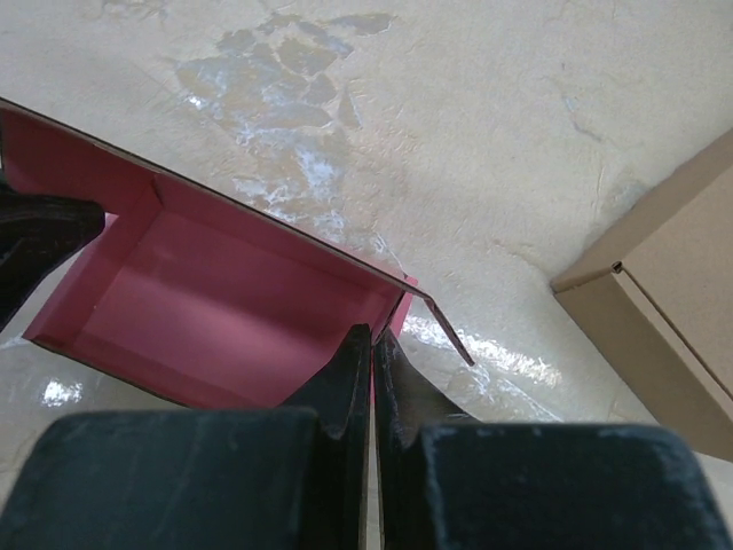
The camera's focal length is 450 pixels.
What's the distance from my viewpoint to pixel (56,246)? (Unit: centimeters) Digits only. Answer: 14.6
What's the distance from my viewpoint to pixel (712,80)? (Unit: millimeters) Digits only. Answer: 247
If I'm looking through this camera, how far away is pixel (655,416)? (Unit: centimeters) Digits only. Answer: 20.7
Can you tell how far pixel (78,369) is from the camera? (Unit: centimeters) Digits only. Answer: 19.8
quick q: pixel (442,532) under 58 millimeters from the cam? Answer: Yes
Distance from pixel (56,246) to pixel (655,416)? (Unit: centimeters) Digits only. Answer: 25.3
